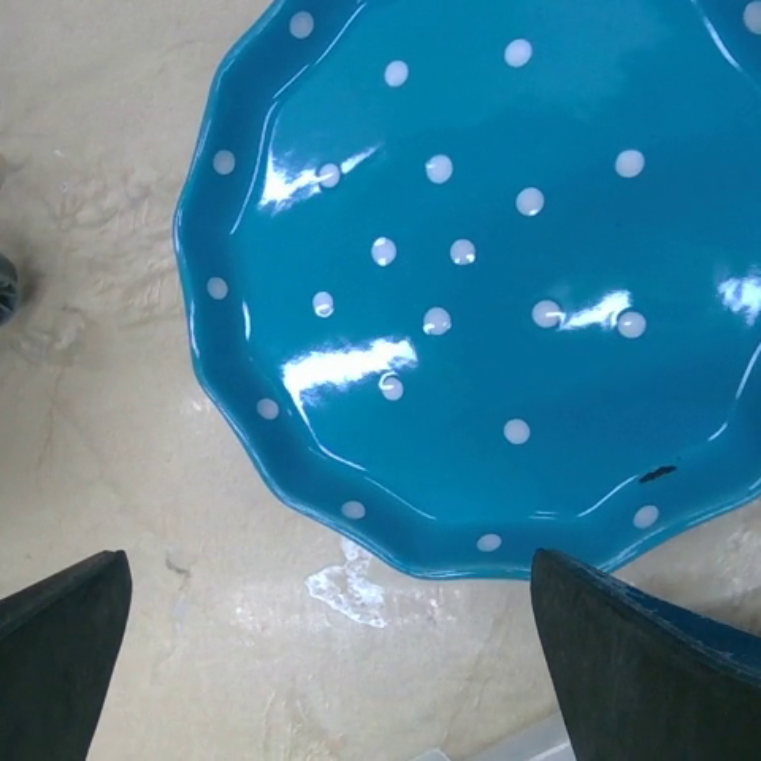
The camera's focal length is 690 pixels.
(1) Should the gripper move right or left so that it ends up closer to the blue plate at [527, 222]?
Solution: right
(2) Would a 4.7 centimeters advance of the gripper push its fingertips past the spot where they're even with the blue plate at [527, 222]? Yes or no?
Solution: no
